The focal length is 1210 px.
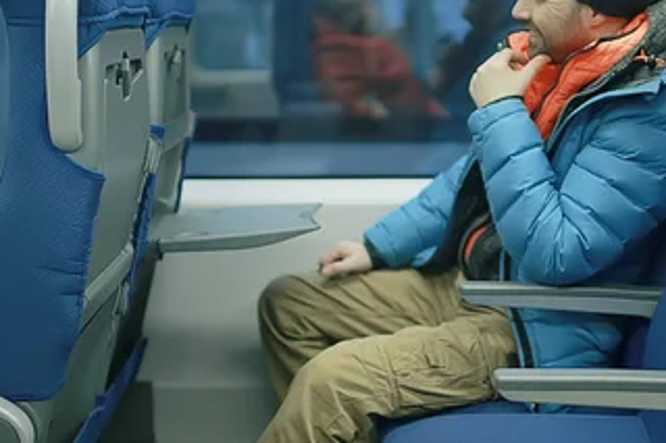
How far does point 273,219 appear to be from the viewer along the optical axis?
8.27ft

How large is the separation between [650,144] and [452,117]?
3.36 feet

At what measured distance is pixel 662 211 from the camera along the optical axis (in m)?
2.03

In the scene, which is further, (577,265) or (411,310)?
(411,310)

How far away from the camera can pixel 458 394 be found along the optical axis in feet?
6.98

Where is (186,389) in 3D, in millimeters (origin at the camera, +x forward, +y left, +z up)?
(2930, 352, -405)

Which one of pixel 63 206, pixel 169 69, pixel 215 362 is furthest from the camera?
pixel 215 362

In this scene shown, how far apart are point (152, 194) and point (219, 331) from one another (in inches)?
30.8

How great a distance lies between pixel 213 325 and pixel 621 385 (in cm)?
149

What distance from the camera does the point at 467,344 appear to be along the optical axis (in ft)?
7.20

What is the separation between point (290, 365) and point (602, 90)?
0.95 m

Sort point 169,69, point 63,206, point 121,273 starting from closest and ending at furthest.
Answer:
1. point 63,206
2. point 121,273
3. point 169,69

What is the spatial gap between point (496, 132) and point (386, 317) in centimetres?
63

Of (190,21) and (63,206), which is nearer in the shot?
(63,206)

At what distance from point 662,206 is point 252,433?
1.30 m

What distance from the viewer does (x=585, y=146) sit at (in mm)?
2054

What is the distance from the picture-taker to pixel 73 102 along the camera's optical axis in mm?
1469

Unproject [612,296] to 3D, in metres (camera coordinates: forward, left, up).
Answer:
(2.11, -0.49, -0.13)

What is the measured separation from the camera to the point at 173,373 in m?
2.94

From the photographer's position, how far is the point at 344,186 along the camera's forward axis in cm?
293

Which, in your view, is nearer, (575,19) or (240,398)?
(575,19)

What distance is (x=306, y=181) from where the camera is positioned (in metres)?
2.95

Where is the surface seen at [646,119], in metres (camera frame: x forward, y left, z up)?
(2.00, -0.52, 0.17)
